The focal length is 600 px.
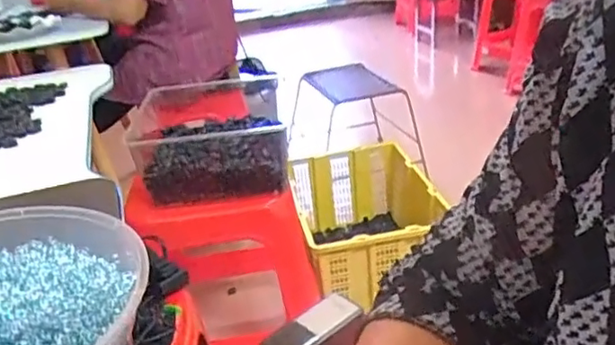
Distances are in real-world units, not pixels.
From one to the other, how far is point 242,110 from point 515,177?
169.3 centimetres

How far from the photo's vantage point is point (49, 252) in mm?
447

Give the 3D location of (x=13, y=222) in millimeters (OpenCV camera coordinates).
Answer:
(-228, 39, 466)

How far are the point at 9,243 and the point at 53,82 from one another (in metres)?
0.912

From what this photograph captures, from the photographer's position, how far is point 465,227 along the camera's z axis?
30.4cm

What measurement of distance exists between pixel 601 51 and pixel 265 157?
886 millimetres

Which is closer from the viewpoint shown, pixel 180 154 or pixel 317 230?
pixel 180 154

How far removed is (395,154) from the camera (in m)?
1.675

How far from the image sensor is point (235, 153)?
3.742 ft

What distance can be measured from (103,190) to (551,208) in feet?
1.528

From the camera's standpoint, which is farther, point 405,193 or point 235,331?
point 405,193

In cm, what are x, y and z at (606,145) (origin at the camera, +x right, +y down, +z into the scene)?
(11.1, -1.0, 22.4)

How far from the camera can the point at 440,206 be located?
1.502 metres

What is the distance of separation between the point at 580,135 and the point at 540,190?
0.112 feet

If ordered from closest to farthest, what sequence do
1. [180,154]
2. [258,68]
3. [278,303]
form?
[180,154], [278,303], [258,68]

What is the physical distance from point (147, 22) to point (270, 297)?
79.7 cm

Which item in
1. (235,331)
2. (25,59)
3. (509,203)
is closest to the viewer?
(509,203)

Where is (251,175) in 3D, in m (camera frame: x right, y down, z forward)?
(-0.101, 0.006, 1.082)

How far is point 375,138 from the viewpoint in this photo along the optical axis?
8.420 feet

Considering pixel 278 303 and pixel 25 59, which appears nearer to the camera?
pixel 278 303

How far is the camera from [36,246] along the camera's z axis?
0.456 meters

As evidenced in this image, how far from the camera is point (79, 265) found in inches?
16.45

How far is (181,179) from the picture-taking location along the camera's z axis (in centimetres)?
106.0
